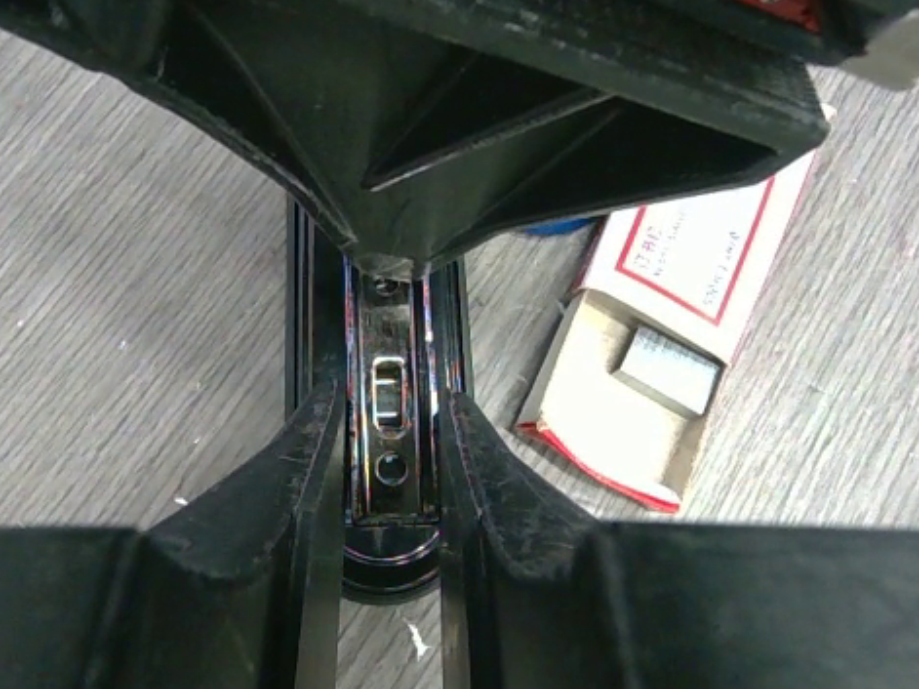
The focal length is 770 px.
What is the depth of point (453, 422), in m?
0.12
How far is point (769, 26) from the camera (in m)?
0.06
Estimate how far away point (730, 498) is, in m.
0.17
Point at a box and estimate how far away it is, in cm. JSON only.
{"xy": [676, 272], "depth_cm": 16.6}
